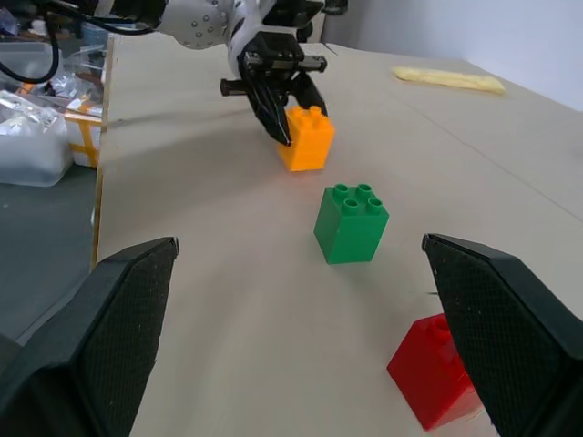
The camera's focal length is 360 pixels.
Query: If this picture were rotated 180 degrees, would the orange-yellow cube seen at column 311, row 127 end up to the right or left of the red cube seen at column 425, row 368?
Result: right
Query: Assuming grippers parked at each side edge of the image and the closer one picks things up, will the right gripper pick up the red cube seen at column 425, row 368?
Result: yes
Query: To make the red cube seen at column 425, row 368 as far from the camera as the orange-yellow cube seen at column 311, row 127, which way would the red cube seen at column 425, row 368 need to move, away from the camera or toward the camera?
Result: away from the camera
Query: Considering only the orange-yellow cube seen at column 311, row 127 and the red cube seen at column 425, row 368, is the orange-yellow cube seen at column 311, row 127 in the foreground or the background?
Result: the background
